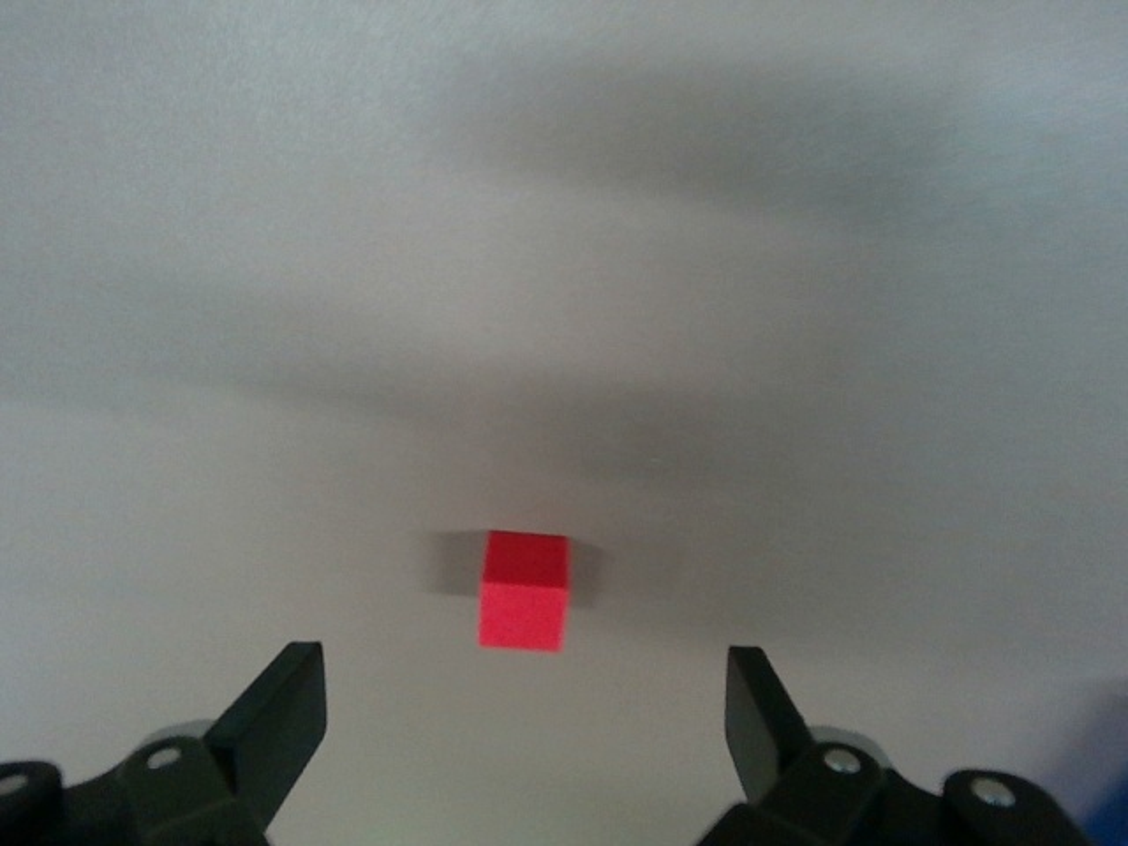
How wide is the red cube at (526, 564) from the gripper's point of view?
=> 3.2 cm
